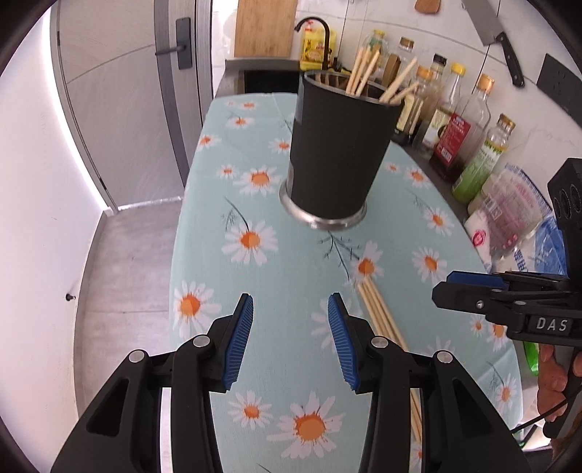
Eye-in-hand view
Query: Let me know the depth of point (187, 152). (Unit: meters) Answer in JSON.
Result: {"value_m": 1.138}
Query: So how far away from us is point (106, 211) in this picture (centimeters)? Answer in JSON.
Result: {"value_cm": 125.5}
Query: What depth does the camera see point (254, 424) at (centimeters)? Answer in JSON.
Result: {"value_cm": 14.4}
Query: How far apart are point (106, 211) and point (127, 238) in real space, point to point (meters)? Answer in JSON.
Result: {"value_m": 0.367}
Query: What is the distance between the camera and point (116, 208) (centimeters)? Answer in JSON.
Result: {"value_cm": 128.9}
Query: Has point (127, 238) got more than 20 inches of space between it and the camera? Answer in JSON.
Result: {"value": true}
